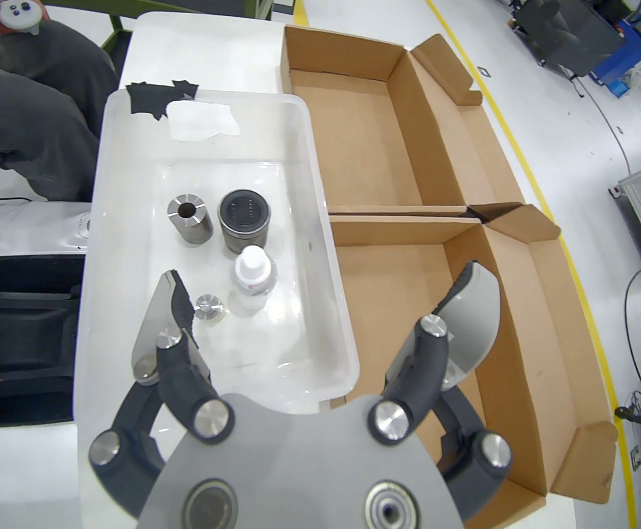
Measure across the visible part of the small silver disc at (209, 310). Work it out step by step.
Actual size ≈ 2.5 cm
Opposite edges: (207, 321), (213, 294)
Apparent size = √((213 − 207)² + (321 − 294)²) = 28 px
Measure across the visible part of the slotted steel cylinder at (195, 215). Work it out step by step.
Actual size ≈ 3.7 cm
Opposite edges: (176, 229), (206, 208)
Apparent size = √((206 − 176)² + (229 − 208)²) = 37 px
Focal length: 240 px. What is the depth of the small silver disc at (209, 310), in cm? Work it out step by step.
Distance from the camera = focal length × actual size / apparent size = 240 × 2.5 / 28 = 21.4 cm
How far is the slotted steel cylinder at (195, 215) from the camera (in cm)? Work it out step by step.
Distance from the camera = focal length × actual size / apparent size = 240 × 3.7 / 37 = 24.0 cm
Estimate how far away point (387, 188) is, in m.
0.37
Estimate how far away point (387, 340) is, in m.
0.30
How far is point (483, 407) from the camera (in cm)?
29.2
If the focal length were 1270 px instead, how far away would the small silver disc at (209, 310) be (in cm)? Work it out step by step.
Distance from the camera = focal length × actual size / apparent size = 1270 × 2.5 / 28 = 113.4 cm
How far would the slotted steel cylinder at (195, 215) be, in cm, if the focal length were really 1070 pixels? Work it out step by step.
Distance from the camera = focal length × actual size / apparent size = 1070 × 3.7 / 37 = 107.0 cm
